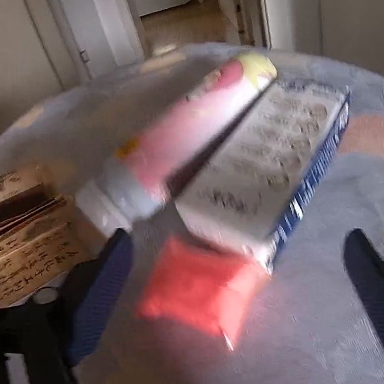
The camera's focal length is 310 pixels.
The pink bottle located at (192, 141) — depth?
The camera is 19.5 cm from the pink bottle located at (192, 141).
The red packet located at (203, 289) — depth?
The camera is 14.4 cm from the red packet located at (203, 289).
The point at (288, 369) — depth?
The camera is 12.6 cm from the point at (288, 369).
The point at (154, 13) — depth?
The camera is 323.2 cm from the point at (154, 13).
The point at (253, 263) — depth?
The camera is 14.7 cm from the point at (253, 263).
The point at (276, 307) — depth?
The camera is 14.9 cm from the point at (276, 307).
